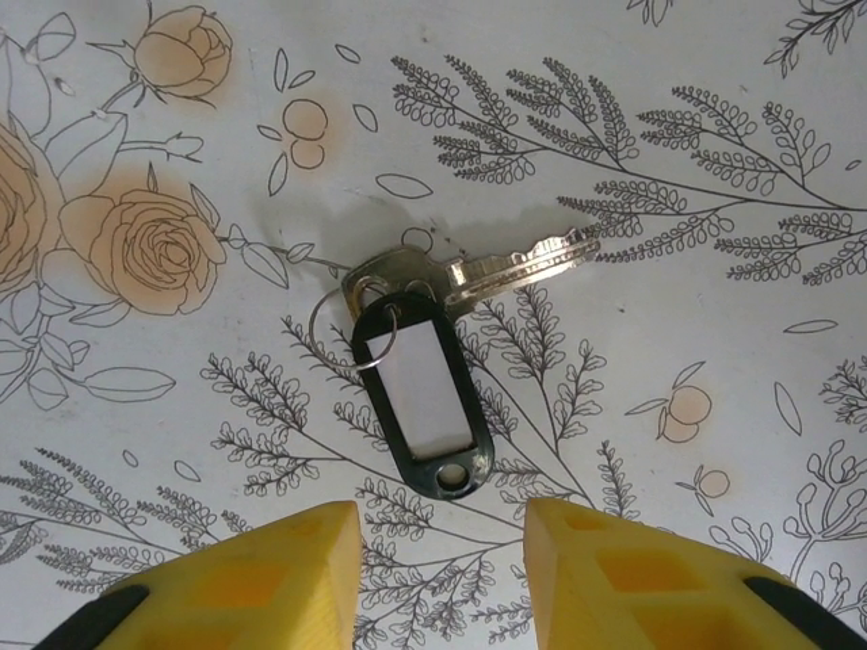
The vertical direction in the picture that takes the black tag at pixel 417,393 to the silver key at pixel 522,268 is up.
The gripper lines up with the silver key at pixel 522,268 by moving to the right.
